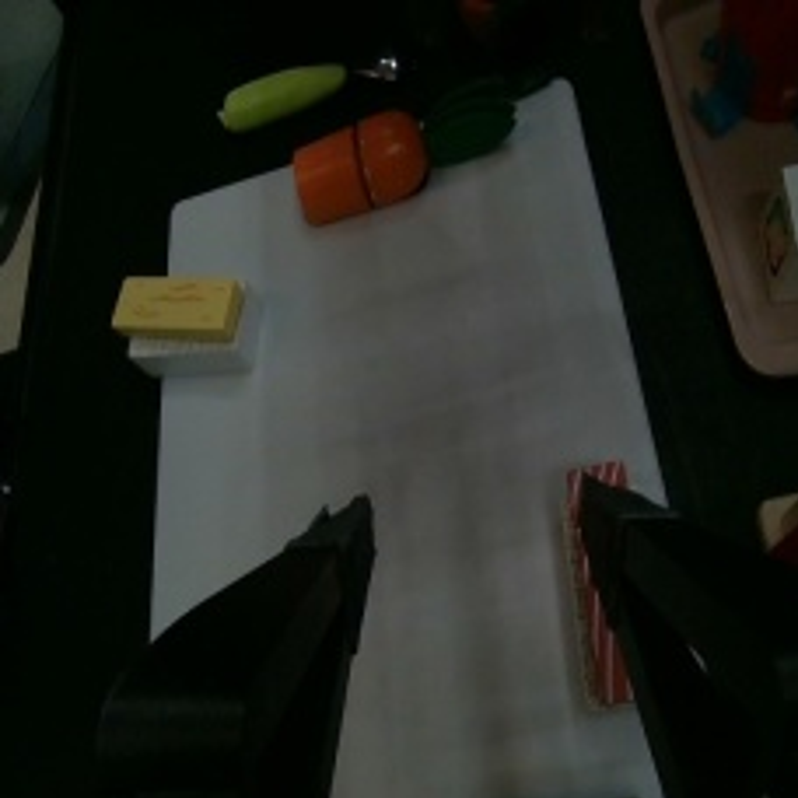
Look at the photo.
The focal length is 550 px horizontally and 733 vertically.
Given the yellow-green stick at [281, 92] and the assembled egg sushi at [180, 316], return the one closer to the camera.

the assembled egg sushi

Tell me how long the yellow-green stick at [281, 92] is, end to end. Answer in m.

0.086 meters

